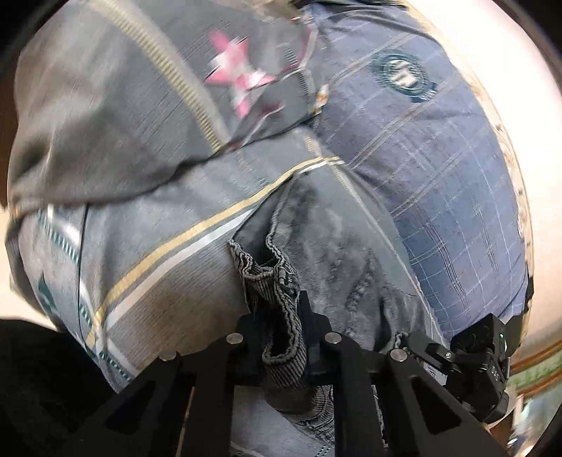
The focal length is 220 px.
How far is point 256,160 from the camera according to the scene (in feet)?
0.772

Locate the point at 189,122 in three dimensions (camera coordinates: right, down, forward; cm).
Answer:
(-6.3, -8.4, 12.8)

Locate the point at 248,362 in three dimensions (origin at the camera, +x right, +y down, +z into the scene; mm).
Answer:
(-11, 45, 70)

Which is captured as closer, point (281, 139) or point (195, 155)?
point (195, 155)

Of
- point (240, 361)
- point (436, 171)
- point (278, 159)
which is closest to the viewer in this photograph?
point (240, 361)

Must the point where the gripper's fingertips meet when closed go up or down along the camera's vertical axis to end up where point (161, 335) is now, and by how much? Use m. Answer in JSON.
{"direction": "down", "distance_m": 0.023}

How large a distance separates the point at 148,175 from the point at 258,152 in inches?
6.04

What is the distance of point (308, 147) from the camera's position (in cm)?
35.2

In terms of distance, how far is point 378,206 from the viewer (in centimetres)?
44.6

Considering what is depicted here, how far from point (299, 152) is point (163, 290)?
0.285 meters

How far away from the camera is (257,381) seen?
6.6cm

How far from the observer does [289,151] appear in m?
0.304

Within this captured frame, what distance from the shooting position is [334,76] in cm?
36.2

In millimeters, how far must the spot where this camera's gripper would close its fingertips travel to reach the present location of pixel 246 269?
26

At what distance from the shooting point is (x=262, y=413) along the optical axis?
118 millimetres

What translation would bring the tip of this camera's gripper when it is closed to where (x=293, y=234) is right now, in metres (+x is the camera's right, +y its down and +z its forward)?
(0.011, -0.040, 0.035)

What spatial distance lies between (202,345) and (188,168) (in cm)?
13.8

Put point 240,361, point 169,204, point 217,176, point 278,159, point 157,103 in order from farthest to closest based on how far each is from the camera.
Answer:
point 278,159 > point 217,176 > point 169,204 > point 157,103 > point 240,361

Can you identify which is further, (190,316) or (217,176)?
(217,176)

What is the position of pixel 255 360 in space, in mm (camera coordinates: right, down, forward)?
(-9, 44, 71)

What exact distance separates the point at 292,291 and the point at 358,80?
0.480 metres

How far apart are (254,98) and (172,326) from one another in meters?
0.216

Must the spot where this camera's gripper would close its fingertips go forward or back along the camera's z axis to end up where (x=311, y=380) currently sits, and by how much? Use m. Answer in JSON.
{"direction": "back", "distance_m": 0.063}

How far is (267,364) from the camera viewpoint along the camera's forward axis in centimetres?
7.3

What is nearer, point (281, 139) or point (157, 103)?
point (157, 103)

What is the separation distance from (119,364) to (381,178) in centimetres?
53.2

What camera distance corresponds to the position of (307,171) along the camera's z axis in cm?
30.4
